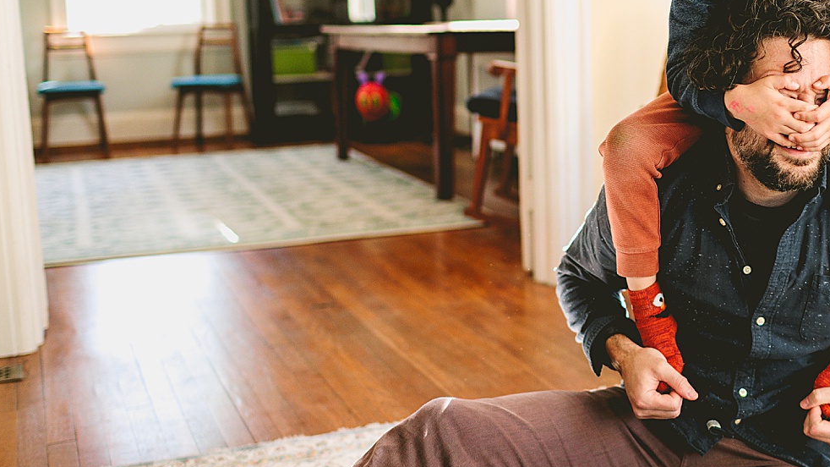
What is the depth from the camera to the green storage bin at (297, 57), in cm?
772.3
